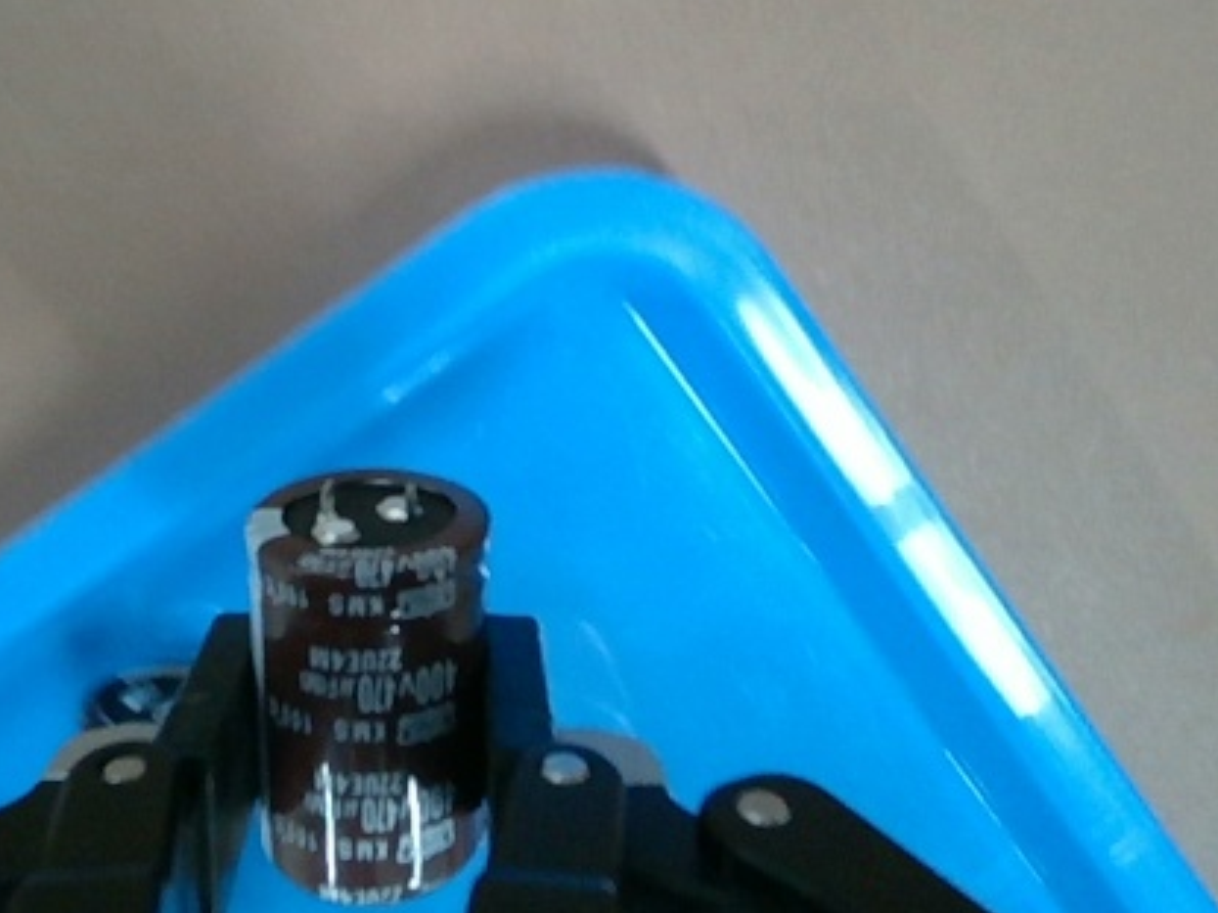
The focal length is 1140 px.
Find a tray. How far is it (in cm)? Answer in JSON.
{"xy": [817, 544], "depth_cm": 22.5}
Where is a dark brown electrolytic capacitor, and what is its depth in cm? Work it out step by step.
Location: (368, 676)
Opposite edges: (368, 471), (368, 902)
Span in pixels = 902 - 471 = 431 px
True span ≈ 5.2 cm
Distance from the camera = focal length × true span / span in pixels = 1140 × 5.2 / 431 = 13.8 cm
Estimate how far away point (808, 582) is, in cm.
22.9
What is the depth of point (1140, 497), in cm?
22.9
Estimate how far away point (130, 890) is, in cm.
9.1
